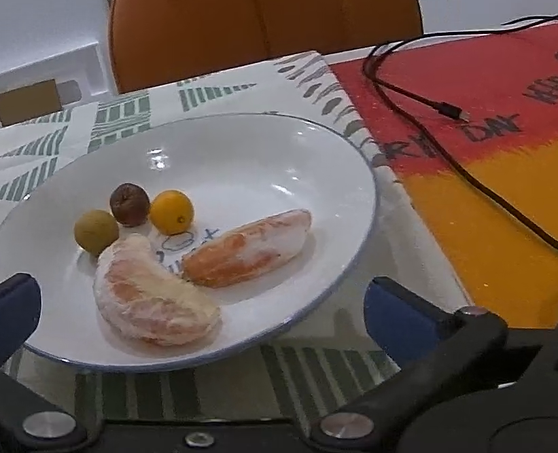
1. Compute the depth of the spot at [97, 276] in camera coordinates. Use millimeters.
230 mm
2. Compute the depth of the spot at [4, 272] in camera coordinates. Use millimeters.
231 mm
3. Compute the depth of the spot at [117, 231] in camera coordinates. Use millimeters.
278 mm
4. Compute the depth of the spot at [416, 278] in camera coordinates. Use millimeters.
222 mm
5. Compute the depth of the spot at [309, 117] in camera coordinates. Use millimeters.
367 mm
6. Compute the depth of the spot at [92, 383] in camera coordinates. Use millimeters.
210 mm
